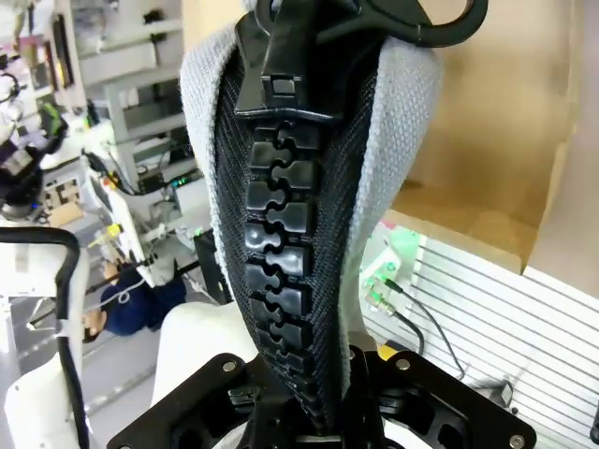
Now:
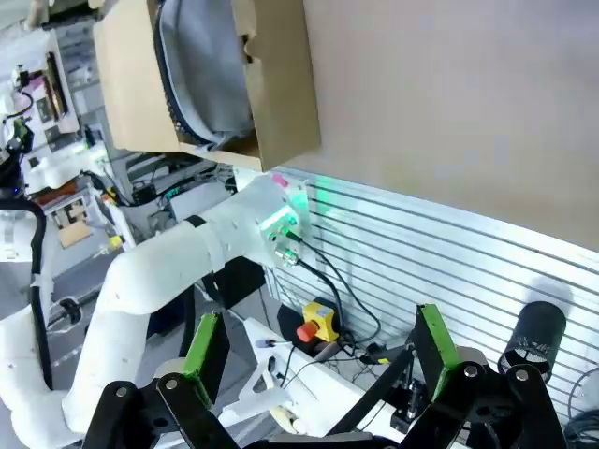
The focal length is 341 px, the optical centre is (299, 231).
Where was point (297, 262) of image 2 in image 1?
[393, 313]
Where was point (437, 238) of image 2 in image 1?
[551, 307]
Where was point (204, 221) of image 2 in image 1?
hidden
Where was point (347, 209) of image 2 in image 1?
[460, 264]
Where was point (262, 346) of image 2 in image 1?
hidden
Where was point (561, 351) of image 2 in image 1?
out of view
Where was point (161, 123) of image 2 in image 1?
hidden
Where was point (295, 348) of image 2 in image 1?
hidden
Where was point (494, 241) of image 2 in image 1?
out of view
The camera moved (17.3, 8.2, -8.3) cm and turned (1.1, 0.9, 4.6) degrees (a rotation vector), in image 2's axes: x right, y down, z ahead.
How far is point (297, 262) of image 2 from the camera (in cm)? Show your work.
Same point in image 1: (393, 313)
Lens distortion: small
Without the rotation = (393, 313) rotated by (-1.1, -0.9, -4.6) degrees = (394, 312)
Disparity in x = 394 - 297 = 97 px
Pixels from centre = 394 - 299 = 95 px
Depth = (focal length * move right - pixels from centre * move ahead) / disparity = (341 * 17.3 - 95 * (-8.3)) / 97 = (5899.3 - (-788.5)) / 97 = 6687.8 / 97 = 68.9 cm
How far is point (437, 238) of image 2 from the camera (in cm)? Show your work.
Same point in image 1: (551, 307)
Lens distortion: too large to triangulate
Depth by eye ~ 49.7 cm
